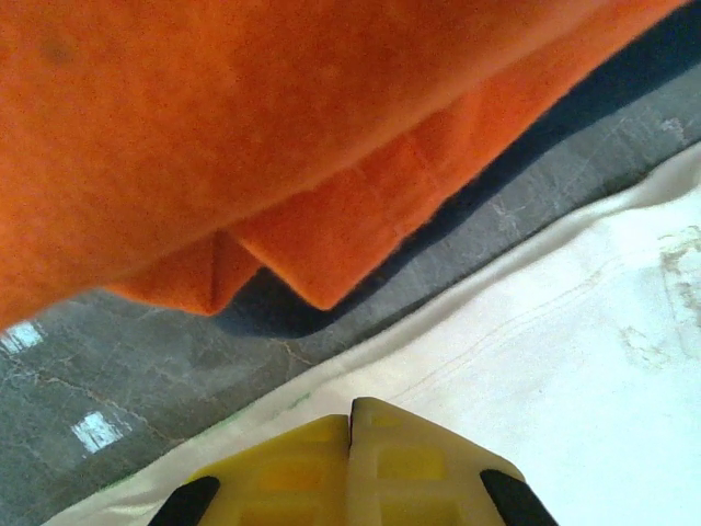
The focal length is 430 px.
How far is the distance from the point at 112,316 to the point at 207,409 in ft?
0.122

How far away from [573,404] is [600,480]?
35 millimetres

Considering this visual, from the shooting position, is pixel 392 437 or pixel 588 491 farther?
pixel 588 491

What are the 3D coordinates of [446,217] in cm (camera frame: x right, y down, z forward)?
(1.9, -0.9, 8.0)

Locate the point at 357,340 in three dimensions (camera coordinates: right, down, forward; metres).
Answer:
(0.004, 0.022, 0.125)

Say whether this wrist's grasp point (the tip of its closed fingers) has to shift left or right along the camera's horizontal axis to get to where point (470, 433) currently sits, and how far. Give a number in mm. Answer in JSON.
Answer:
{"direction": "right", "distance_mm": 39}

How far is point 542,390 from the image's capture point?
5.46 inches

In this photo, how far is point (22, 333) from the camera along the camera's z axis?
0.112 meters

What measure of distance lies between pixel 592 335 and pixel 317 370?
0.088 m

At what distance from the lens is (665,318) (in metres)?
0.139

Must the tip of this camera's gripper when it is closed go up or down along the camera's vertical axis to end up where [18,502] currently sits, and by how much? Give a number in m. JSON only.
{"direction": "down", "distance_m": 0.034}

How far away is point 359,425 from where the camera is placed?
79 mm

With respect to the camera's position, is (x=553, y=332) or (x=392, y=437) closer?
(x=392, y=437)

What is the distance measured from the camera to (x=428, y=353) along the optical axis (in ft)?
0.425

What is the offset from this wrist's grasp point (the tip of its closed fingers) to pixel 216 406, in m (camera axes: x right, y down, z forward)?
(-0.038, 0.006, 0.031)

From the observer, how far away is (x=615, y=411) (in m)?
0.145

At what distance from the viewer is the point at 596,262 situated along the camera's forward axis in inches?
5.13

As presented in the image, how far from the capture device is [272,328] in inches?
2.97

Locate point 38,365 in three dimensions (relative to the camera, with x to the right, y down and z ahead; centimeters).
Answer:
(-8.2, 2.7, 11.4)

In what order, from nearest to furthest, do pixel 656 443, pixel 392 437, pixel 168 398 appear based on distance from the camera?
pixel 392 437, pixel 168 398, pixel 656 443

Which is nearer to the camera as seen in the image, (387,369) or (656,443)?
(387,369)

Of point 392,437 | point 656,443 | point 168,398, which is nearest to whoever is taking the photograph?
point 392,437

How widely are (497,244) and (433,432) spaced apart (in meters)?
0.066

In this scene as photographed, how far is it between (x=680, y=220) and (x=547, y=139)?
0.085m

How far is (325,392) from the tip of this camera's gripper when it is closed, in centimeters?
3.5

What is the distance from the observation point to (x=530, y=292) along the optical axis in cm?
13.0
